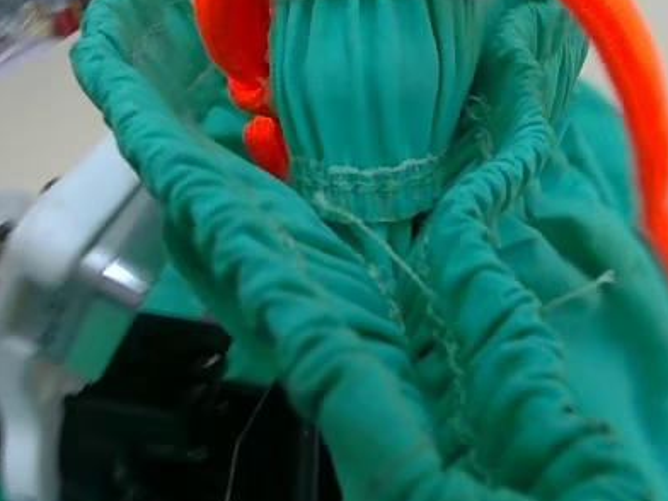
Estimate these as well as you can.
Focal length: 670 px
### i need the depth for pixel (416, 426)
6.9 centimeters

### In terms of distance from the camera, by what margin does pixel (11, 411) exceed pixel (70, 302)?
2.6 centimeters

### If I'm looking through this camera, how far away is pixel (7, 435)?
16.8 centimeters

